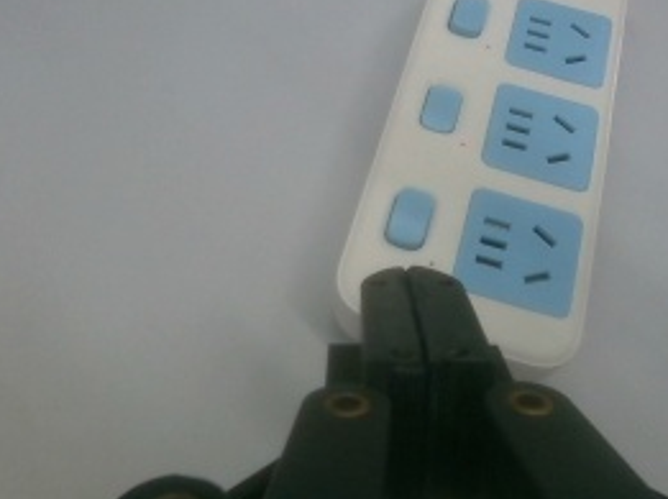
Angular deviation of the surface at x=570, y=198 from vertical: 89 degrees
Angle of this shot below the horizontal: 66 degrees
